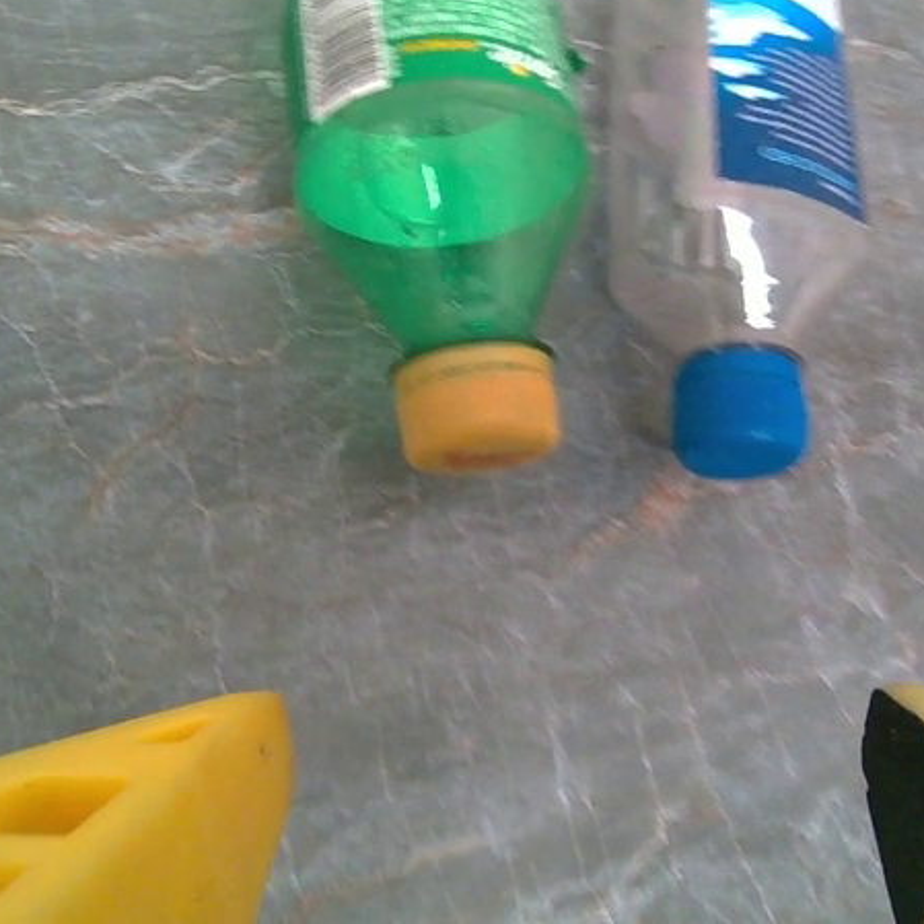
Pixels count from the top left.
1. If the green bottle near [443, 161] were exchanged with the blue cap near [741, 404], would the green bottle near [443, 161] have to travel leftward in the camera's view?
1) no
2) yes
1
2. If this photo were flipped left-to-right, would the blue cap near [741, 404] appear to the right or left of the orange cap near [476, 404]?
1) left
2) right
1
